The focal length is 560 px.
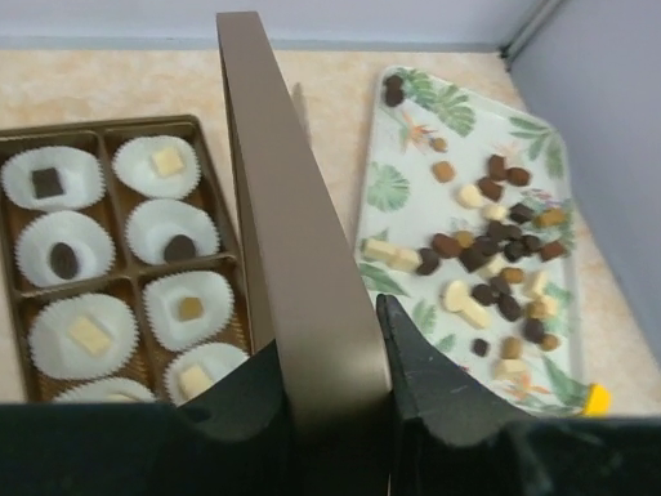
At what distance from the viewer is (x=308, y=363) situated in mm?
90

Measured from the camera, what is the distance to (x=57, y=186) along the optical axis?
1.790 feet

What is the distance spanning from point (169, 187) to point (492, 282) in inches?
15.33

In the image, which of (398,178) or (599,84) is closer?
(398,178)

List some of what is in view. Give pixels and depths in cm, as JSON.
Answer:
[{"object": "box", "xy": [3, 250], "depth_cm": 47.8}, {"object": "lid", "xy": [290, 223], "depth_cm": 11.4}]

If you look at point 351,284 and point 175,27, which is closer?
point 351,284

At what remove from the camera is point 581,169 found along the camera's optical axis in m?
0.85

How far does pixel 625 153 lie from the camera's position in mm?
780

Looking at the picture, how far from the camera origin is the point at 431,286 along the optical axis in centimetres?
65.1

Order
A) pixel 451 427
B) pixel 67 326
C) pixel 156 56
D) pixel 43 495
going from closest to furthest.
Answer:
pixel 43 495 < pixel 451 427 < pixel 67 326 < pixel 156 56

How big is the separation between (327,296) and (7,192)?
524mm

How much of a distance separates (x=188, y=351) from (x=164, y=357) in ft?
0.07

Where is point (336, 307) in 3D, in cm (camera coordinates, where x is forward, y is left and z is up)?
(9.7, -0.1, -1.0)

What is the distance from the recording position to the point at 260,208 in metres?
0.12

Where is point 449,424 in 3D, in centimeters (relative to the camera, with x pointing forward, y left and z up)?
(6.8, -1.5, -2.2)

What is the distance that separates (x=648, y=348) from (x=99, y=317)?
0.68 m

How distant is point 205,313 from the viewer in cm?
54.3

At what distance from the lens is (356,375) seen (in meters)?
0.09
